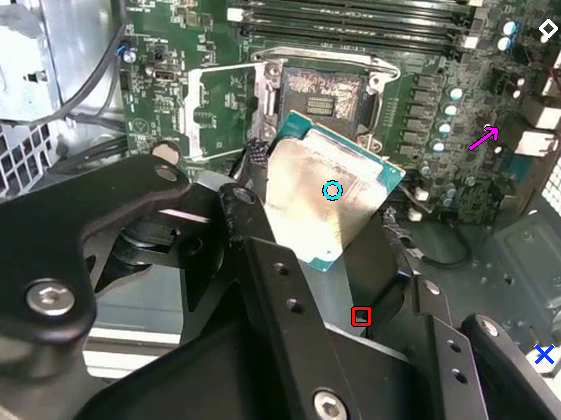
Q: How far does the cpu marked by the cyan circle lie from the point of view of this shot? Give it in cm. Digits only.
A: 14.4
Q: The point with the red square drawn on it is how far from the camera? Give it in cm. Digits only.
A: 12.9
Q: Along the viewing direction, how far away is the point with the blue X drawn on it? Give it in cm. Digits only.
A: 23.5
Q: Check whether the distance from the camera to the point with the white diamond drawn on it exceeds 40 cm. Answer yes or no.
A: no
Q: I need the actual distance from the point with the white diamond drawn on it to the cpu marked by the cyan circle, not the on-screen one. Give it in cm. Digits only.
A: 23.2
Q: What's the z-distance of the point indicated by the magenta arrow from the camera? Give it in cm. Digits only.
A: 31.5
